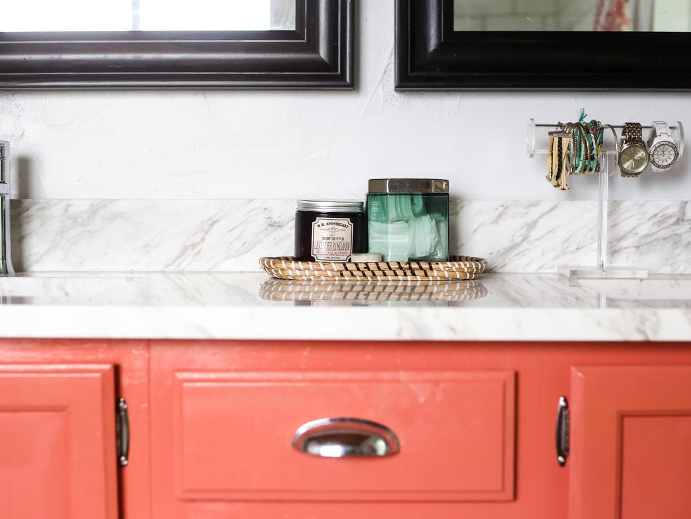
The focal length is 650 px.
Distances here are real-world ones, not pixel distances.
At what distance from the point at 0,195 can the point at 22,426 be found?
510 millimetres

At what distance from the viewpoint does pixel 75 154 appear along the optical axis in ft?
3.62

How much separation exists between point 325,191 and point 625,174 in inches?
18.8

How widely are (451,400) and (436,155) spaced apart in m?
0.56

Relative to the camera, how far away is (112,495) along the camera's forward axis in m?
0.65

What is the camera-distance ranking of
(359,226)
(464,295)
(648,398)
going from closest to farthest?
(648,398) < (464,295) < (359,226)

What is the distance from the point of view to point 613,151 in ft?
3.36

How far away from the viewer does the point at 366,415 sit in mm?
642

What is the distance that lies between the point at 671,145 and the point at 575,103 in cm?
17

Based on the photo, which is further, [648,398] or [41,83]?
[41,83]

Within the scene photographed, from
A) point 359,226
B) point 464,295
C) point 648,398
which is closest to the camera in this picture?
point 648,398

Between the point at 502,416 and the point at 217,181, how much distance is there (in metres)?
0.66

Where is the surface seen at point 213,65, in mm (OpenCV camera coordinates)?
(-215, -316, 1065)

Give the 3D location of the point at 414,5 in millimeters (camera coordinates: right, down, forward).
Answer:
(112, -412, 1059)

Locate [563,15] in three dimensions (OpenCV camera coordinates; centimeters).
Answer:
(35, -40, 106)

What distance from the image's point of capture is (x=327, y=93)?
43.2 inches

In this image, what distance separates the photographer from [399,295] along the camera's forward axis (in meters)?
0.75

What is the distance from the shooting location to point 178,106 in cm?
110

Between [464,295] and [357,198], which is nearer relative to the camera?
[464,295]

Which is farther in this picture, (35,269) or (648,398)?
(35,269)

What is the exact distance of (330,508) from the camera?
2.13 feet

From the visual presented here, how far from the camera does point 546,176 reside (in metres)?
1.05

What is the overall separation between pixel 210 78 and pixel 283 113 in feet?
0.43
